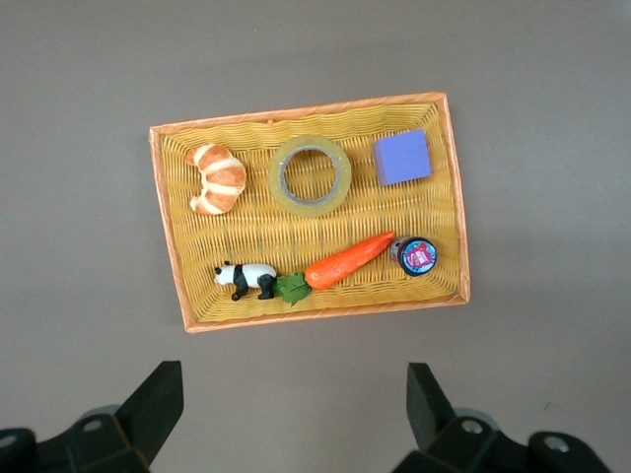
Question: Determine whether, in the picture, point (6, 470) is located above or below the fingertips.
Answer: below

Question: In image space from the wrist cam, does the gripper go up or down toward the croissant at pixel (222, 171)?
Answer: up

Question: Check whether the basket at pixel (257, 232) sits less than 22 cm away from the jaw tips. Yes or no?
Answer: no

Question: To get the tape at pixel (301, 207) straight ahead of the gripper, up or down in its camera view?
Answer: up

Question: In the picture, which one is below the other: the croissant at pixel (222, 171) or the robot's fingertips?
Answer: the robot's fingertips

